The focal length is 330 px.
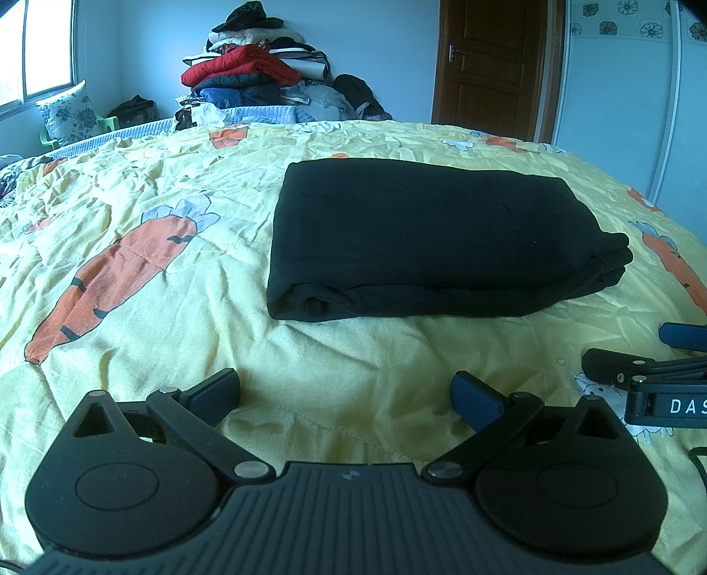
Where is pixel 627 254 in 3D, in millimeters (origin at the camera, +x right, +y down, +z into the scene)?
(236, -36, 205)

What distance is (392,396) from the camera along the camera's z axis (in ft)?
0.458

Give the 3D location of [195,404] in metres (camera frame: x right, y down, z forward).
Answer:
(-0.052, 0.037, 0.099)

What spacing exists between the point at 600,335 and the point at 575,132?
4.815 feet

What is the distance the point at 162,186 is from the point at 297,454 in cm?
38.9

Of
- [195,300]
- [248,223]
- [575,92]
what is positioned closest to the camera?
[195,300]

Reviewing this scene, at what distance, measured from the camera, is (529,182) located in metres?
0.284

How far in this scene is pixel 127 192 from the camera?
13.39 inches

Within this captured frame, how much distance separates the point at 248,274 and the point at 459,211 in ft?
0.533

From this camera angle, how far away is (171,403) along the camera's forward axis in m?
0.083

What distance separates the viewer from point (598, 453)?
53 millimetres

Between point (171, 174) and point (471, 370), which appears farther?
point (171, 174)

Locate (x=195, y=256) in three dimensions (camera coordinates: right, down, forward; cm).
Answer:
(-11.6, -3.0, 23.0)

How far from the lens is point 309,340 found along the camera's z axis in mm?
166

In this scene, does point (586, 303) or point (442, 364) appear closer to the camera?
point (442, 364)

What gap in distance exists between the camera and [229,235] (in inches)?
9.92

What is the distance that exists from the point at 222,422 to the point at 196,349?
4.9cm

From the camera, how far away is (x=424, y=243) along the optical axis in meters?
0.201

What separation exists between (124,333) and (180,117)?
36.28 inches

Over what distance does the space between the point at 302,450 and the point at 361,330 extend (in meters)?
0.071

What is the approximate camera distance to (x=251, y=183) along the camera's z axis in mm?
351

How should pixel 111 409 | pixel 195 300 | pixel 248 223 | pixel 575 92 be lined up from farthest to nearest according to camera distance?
pixel 575 92, pixel 248 223, pixel 195 300, pixel 111 409

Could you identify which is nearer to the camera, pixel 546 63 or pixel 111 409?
pixel 111 409
